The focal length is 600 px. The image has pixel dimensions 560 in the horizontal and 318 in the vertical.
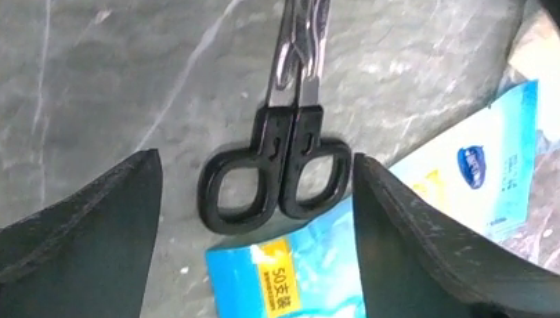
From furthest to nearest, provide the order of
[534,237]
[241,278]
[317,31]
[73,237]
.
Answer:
[534,237] → [241,278] → [317,31] → [73,237]

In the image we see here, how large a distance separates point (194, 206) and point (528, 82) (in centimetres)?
16.4

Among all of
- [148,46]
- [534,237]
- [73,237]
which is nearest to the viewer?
[73,237]

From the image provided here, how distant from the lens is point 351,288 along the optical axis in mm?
249

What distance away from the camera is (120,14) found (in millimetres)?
164

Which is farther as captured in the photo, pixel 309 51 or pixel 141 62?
pixel 309 51

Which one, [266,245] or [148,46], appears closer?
[148,46]

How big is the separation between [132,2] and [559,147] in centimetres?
23.8

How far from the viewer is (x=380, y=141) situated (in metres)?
0.244

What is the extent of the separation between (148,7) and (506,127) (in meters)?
0.178

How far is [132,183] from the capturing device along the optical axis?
121mm

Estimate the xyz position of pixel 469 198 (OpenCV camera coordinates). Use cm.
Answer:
(8.5, 1.7, 27.0)

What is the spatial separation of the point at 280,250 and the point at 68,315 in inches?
5.48

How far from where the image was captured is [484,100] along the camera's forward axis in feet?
0.882

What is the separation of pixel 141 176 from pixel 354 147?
0.123 meters

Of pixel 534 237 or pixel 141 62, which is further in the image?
pixel 534 237

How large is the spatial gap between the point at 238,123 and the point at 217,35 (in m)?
0.033

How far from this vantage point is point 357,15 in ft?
0.684

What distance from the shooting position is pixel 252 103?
202 millimetres

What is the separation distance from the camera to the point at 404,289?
0.091 m

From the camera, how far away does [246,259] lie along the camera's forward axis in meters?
0.221

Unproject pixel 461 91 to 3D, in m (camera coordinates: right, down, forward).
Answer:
(0.078, -0.029, 0.257)

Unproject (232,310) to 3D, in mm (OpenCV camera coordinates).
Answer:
(-18, 56, 230)
